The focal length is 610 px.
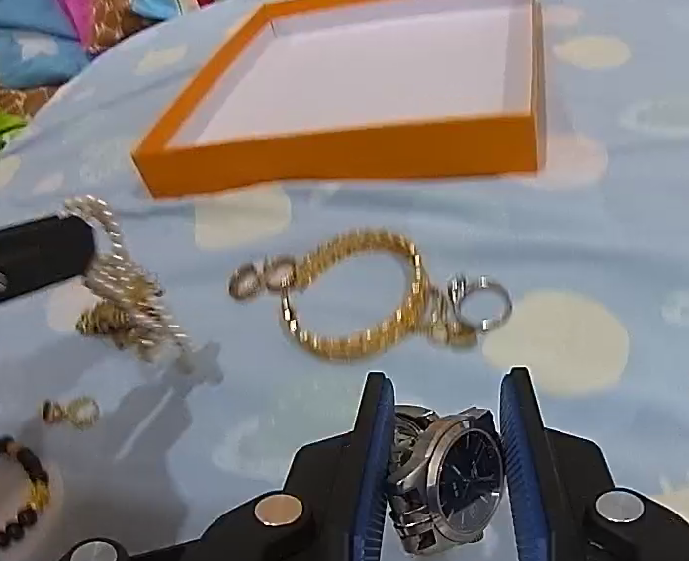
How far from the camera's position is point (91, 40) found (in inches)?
25.88

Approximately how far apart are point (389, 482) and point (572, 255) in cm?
14.0

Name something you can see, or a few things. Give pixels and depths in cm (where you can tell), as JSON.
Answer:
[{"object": "gold chain bracelet", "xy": [362, 305]}, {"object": "dark dial", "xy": [451, 475], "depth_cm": 10.8}, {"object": "orange box", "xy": [347, 161], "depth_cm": 27.6}]

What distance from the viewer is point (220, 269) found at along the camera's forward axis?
27.1 centimetres

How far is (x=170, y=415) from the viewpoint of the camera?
0.222 metres

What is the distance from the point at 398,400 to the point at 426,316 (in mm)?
35

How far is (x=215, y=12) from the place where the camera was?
0.550 meters

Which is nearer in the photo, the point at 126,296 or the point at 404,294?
the point at 126,296

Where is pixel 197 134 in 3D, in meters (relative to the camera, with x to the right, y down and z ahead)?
(-0.092, -0.087, 0.361)

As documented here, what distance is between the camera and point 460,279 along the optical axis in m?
0.223

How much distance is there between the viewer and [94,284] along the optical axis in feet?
0.616

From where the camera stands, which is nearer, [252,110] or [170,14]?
[252,110]

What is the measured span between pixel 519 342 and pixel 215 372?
0.371 ft

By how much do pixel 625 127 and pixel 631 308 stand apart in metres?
0.114

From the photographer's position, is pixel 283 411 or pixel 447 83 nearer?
pixel 283 411

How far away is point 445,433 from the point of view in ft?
0.361

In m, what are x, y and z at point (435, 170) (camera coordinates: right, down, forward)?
(0.040, -0.048, 0.265)

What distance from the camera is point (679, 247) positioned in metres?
0.202
